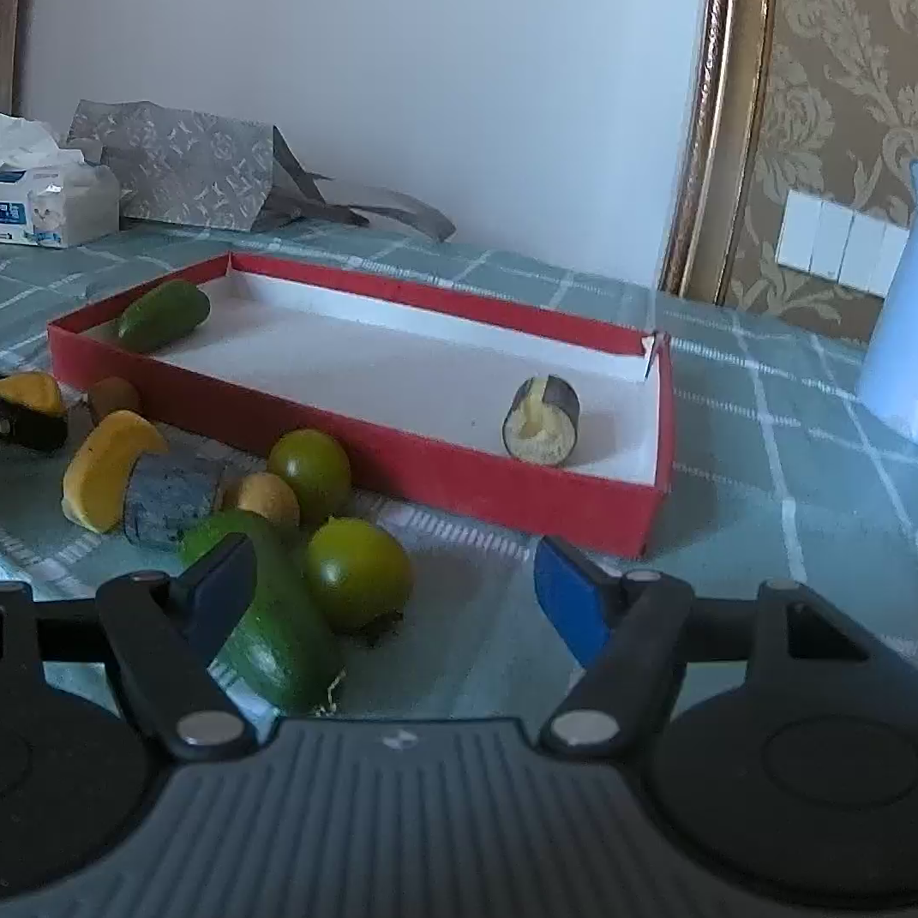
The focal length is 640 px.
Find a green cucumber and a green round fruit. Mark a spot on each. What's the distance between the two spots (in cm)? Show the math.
Green cucumber: at (272, 621), depth ≈ 16.1 cm
Green round fruit: at (357, 571), depth ≈ 19.0 cm
Difference in the image plane ≈ 2.3 cm
Depth difference = 19.0 - 16.1 = 2.9 cm
Distance = sqrt(difference in the image plane^2 + depth difference^2) = sqrt(2.3^2 + 2.9^2) = 3.7 cm
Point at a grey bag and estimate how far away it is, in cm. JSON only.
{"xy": [177, 167], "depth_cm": 64.3}
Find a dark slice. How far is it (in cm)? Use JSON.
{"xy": [173, 501], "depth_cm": 20.9}
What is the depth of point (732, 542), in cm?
25.9
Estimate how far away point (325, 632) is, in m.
0.168
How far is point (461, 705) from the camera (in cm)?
17.5
